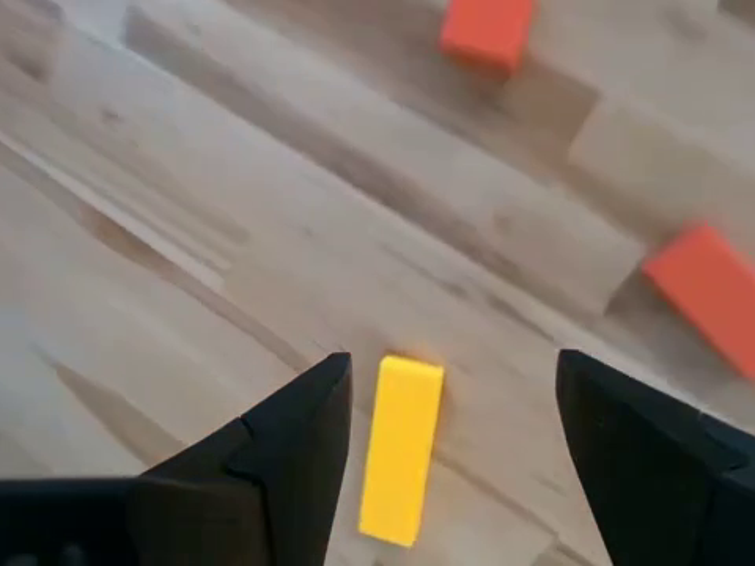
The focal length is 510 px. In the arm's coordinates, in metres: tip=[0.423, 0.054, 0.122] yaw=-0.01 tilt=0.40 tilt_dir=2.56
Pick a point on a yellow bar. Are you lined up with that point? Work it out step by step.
Yellow bar: at (401, 448)
Where the gripper would land: (530, 286)
Gap right in the image ≈ -0.056 m
Gap up in the image ≈ -0.080 m
Image right, in the arm's axes = (cos(yaw), sin(yaw)) = (cos(-0.01), sin(-0.01)) = (1.000, -0.010)
Image up, in the arm's axes = (-sin(yaw), cos(yaw)) = (0.010, 1.000)
Move = gap right × image right + gap up × image up = -0.056 × (1.000, -0.010) + (-0.080) × (0.010, 1.000) = (-0.057, -0.079) m
Goal = tip + move = (0.423, 0.054) + (-0.057, -0.079) = (0.366, -0.025) m
Length of the move = √((-0.057)² + (-0.079)²) = 0.097 m
Lined up (within 0.02 m)? 0.097 ≥ 0.02, so no
